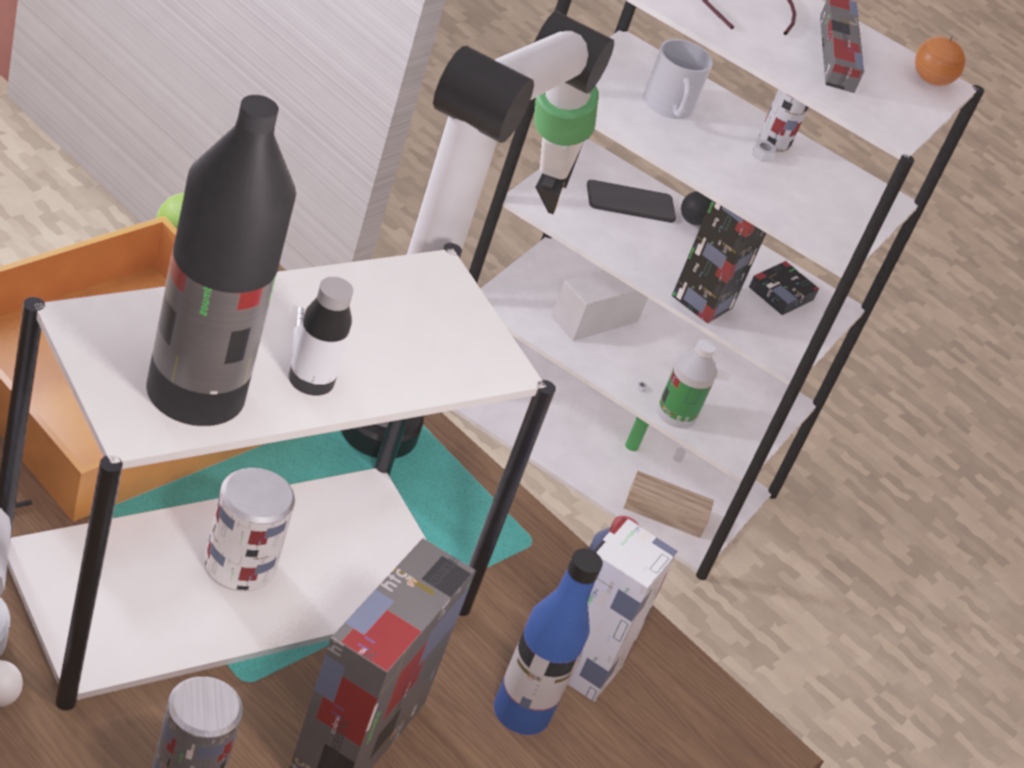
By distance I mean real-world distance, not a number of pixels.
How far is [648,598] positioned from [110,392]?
1.912 ft

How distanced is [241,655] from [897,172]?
1.26 metres

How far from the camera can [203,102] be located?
11.003 feet

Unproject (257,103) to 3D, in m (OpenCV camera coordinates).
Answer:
(-0.198, -0.218, 1.562)

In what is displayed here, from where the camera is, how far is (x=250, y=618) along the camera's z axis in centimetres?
200.6

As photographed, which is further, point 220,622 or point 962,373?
point 962,373

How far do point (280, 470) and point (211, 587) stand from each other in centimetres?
19.9

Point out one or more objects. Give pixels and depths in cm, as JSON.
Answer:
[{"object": "box", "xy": [383, 662], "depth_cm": 175.5}]

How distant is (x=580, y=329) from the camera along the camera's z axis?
3317 mm

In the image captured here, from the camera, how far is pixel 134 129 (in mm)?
3519

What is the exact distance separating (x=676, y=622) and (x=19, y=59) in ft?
5.22

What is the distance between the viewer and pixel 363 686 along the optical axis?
69.83 inches

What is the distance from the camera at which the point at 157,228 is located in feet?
7.60

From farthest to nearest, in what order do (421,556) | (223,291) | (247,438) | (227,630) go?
(227,630) → (421,556) → (247,438) → (223,291)

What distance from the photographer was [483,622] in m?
2.10

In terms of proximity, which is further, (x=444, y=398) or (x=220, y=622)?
(x=220, y=622)

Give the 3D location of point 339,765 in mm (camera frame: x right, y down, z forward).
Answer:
(-159, 351, 1848)

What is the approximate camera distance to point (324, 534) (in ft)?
6.94
